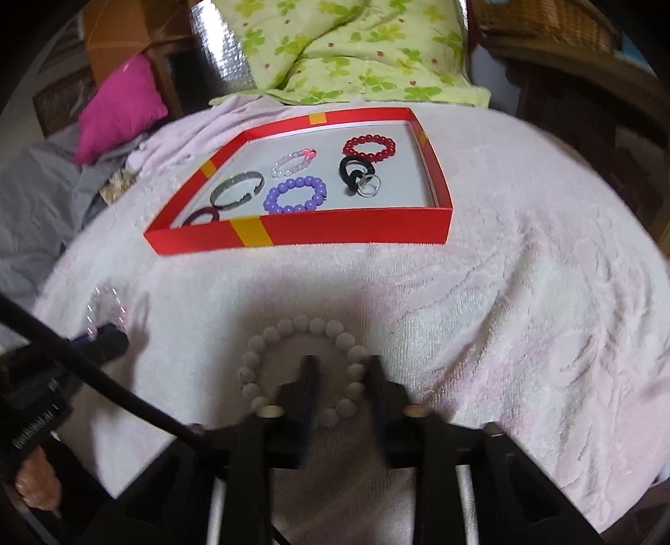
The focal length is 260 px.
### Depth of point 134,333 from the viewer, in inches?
6.4 in.

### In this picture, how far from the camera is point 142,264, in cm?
Around 21.8 cm.

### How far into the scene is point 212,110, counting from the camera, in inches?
The camera is 17.9 in from point 212,110.

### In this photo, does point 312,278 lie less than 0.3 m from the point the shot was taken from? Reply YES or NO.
YES

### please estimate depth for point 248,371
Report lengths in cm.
I'd estimate 13.3 cm.

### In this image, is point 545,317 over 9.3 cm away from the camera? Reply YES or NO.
YES

